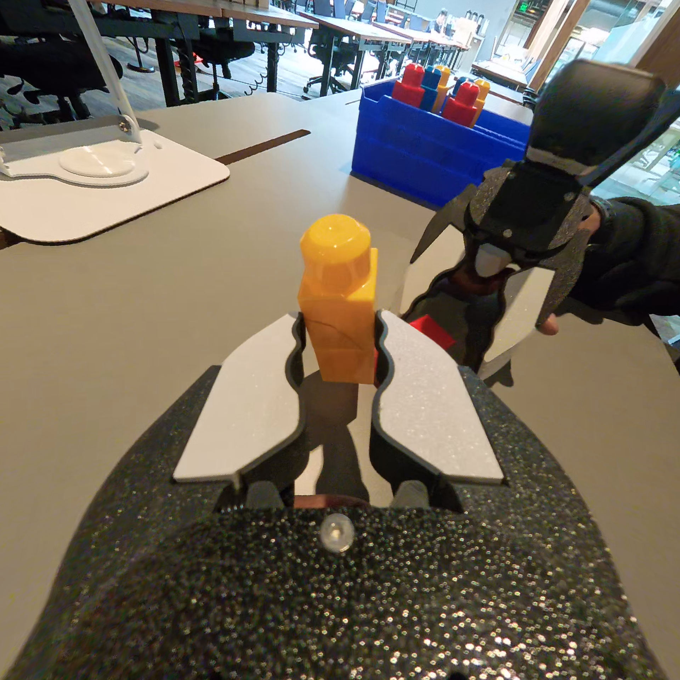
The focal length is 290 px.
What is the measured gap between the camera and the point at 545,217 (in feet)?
0.64

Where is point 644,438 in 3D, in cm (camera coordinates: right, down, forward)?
(25.4, 8.2, 23.7)

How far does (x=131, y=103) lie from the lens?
2386 mm

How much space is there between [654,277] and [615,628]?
1.375ft

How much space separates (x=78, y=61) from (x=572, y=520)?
7.646ft

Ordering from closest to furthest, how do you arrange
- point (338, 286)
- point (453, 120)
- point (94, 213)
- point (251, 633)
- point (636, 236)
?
point (251, 633), point (338, 286), point (94, 213), point (636, 236), point (453, 120)

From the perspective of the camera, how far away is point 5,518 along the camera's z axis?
4.84 inches

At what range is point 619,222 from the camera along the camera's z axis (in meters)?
0.29

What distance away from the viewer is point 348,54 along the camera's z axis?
3620mm

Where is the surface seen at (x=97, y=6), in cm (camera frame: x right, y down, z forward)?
(-102.0, -140.4, 120.0)

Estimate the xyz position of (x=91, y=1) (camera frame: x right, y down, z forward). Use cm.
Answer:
(-95.8, -130.6, 110.1)

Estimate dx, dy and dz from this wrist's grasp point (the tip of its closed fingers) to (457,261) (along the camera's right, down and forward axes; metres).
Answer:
(0.089, -0.049, 0.071)

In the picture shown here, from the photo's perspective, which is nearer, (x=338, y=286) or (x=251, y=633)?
(x=251, y=633)

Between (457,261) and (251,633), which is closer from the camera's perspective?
(251,633)

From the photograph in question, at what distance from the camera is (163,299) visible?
21.5cm

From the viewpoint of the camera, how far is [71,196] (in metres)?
0.26

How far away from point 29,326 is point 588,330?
495mm

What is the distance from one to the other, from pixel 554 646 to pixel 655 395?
36.5 centimetres

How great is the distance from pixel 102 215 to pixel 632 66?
1.91 meters

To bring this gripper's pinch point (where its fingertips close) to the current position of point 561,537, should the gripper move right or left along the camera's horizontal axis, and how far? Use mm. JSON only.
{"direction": "right", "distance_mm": 42}

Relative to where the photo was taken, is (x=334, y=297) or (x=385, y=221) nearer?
(x=334, y=297)

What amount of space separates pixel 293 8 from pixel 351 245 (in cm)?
666.6

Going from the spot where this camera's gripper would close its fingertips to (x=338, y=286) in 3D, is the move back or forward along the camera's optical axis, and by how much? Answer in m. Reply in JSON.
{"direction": "back", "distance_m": 0.036}

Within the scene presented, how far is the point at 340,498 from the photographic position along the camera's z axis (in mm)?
158

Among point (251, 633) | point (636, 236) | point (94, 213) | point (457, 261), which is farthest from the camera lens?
point (636, 236)

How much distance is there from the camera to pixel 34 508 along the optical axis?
0.13 metres

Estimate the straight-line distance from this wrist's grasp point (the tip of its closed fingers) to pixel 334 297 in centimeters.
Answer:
3.4
